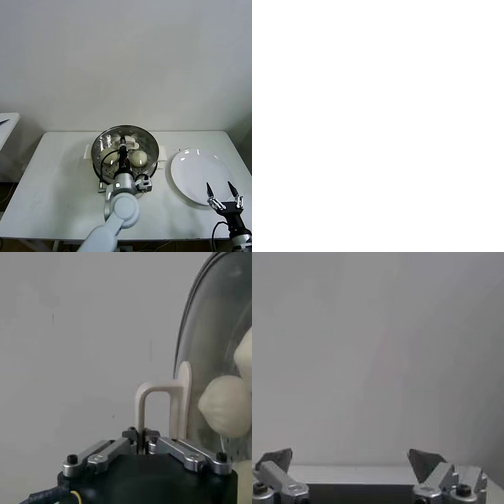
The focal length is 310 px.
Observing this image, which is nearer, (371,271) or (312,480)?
(312,480)

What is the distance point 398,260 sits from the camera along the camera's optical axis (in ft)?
2.152

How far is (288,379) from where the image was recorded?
65.3 centimetres

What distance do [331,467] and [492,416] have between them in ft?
1.214

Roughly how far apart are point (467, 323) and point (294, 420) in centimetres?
42.8

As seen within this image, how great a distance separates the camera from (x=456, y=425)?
0.700 meters

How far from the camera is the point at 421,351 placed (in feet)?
2.225

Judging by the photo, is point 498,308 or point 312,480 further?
point 498,308

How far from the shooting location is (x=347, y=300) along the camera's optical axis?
65.2cm

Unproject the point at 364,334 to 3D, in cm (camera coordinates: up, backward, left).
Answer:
(9.2, -66.2, 3.0)

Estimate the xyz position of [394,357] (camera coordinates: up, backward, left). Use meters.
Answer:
(0.044, -0.673, -0.034)

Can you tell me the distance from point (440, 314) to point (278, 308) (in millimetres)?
346

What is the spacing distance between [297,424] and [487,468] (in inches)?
17.12

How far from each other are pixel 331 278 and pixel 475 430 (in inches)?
17.90

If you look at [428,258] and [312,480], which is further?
[428,258]

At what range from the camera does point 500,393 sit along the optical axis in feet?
2.311

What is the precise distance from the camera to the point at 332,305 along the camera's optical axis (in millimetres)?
650

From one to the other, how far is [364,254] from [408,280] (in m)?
0.109

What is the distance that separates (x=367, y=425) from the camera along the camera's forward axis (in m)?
0.679

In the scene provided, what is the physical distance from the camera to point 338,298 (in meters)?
0.650

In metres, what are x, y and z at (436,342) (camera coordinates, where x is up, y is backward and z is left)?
(0.076, -0.680, -0.123)
